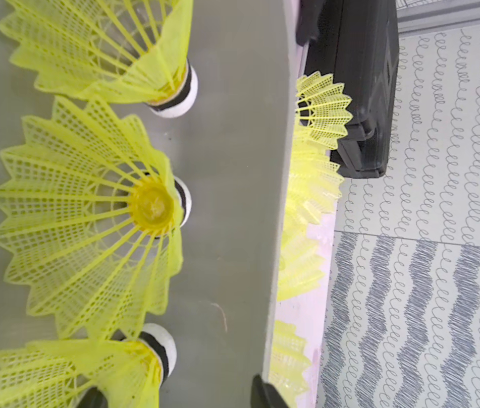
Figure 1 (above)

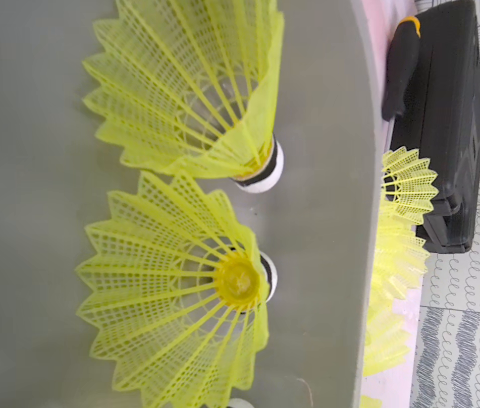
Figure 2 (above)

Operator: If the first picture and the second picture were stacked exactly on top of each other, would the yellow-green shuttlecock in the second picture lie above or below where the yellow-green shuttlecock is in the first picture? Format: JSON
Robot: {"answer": "below"}
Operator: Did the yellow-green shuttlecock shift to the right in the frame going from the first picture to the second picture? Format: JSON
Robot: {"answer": "yes"}
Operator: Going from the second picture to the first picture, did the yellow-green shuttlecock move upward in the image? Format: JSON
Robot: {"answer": "yes"}
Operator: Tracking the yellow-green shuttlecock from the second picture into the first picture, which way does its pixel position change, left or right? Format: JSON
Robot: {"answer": "left"}
